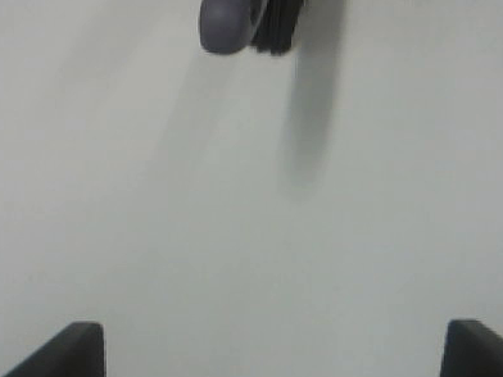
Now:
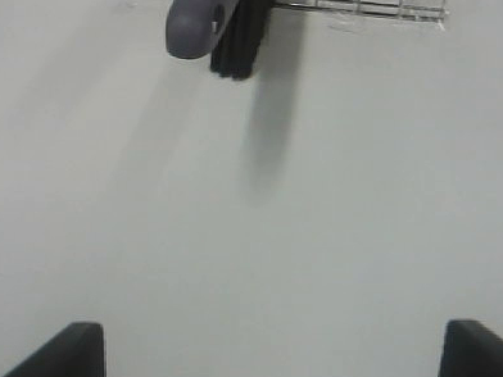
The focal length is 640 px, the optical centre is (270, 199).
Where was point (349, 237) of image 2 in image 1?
[394, 230]
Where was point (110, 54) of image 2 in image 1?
[142, 26]
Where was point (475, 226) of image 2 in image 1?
out of view
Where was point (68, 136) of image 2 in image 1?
[101, 119]
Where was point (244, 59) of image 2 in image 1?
[283, 32]
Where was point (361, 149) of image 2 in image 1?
[407, 130]
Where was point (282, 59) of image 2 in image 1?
[323, 29]
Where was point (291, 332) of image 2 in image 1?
[333, 333]
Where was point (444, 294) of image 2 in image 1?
[495, 293]
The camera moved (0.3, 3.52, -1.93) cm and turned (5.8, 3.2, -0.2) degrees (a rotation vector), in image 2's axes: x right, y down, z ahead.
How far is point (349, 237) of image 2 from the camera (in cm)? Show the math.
In image 1: (394, 230)
Lens distortion: small
Corrected for the turn = (394, 230) rotated by (-5.8, -3.2, 0.2) degrees = (358, 295)
Shift in y = 295 - 237 = 58 px
Pixels from centre = 295 - 199 = 96 px
Depth = (focal length · move down - pixels from centre · move ahead) / shift = (640 · 3.52 - 96 · (-1.93)) / 58 = (2252.8 - (-185.28)) / 58 = 2438.08 / 58 = 42.0 cm
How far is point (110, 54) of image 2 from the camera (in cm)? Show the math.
In image 1: (142, 26)
Lens distortion: small
Corrected for the turn = (142, 26) rotated by (-5.8, -3.2, 0.2) degrees = (108, 92)
Shift in y = 92 - 54 = 38 px
Pixels from centre = 92 - 199 = -107 px
Depth = (focal length · move down - pixels from centre · move ahead) / shift = (640 · 3.52 - (-107) · (-1.93)) / 38 = (2252.8 - 206.51) / 38 = 2046.29 / 38 = 53.8 cm
